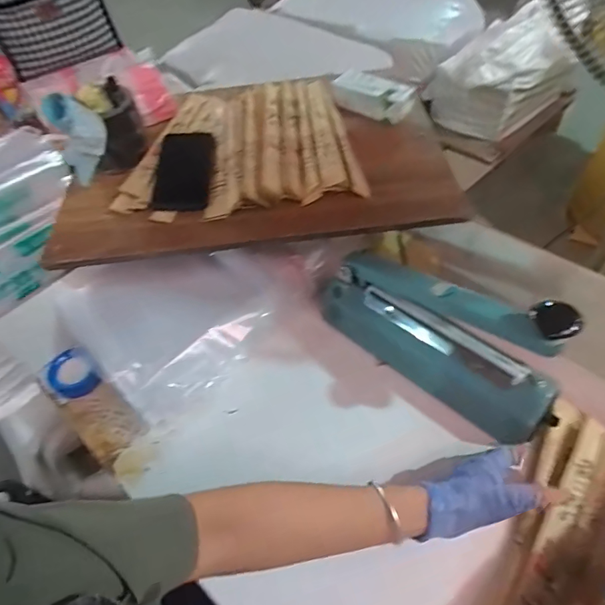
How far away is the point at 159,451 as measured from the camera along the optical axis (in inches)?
23.51

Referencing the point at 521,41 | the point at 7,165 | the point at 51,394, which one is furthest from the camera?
the point at 521,41

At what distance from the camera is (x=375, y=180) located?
0.62 metres

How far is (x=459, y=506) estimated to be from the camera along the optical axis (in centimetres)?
41.3

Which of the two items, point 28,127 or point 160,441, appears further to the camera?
point 28,127

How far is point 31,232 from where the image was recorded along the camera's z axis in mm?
1141

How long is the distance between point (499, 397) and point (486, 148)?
46.59 inches

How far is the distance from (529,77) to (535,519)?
55.40 inches

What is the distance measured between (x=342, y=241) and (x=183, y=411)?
0.32 meters

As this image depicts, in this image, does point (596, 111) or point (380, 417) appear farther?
point (596, 111)

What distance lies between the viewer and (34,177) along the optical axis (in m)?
1.15

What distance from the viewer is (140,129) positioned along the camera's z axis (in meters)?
0.70

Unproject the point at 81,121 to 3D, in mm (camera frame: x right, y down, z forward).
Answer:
(-295, -241, 609)

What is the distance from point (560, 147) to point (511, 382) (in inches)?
62.80

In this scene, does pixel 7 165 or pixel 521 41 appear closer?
pixel 7 165

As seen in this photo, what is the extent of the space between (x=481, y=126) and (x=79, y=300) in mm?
1323

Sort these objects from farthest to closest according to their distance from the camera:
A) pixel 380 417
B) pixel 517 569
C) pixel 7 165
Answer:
1. pixel 7 165
2. pixel 380 417
3. pixel 517 569

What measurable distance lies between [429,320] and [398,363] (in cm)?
9.1

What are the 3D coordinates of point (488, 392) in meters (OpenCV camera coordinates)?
(0.213, 0.103, 0.523)

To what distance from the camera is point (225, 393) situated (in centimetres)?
61.5

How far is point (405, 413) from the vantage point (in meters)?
0.58

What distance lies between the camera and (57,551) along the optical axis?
0.924 ft

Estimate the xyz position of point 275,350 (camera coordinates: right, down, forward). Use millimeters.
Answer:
(-39, 70, 658)
